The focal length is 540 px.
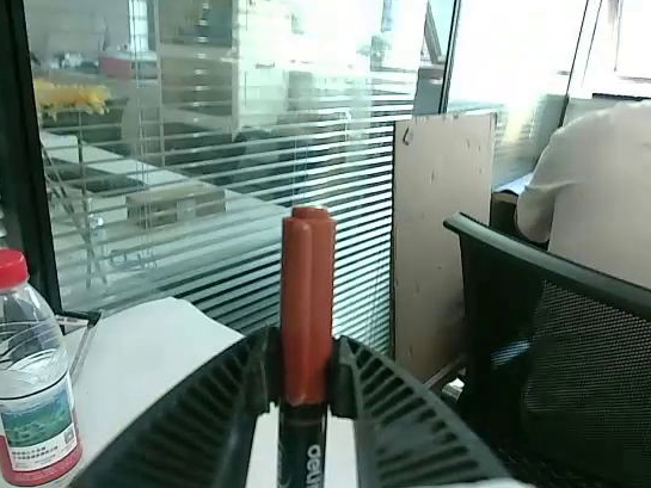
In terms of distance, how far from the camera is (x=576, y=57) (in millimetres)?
1661

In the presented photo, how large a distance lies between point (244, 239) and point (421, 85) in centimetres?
51.2

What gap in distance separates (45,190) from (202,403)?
61.8 cm

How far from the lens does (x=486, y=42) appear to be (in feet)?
4.121

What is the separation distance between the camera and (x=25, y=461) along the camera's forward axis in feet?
1.380

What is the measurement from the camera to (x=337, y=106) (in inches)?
38.80

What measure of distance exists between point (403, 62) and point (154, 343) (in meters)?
0.722

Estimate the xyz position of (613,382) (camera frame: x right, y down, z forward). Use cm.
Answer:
(31.9, 15.4, 59.2)

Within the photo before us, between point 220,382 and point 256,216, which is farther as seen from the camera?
point 256,216

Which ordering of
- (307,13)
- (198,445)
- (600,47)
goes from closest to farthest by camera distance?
(198,445)
(307,13)
(600,47)

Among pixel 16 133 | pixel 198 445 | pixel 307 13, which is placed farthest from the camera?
pixel 307 13

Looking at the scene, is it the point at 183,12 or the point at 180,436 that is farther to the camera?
the point at 183,12

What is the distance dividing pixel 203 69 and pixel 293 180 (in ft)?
0.858

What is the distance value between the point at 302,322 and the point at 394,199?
39.81 inches

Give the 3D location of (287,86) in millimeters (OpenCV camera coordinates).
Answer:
(-63, -258, 892)

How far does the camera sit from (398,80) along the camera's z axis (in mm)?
1081

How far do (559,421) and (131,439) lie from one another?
682 mm

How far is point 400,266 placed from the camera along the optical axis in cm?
117.7

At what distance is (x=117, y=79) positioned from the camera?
69.1cm

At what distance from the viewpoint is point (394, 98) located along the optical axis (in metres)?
1.091

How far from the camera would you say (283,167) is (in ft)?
3.097

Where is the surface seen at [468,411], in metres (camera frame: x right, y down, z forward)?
(0.207, 0.242, 0.770)

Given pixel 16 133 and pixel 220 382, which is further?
pixel 16 133
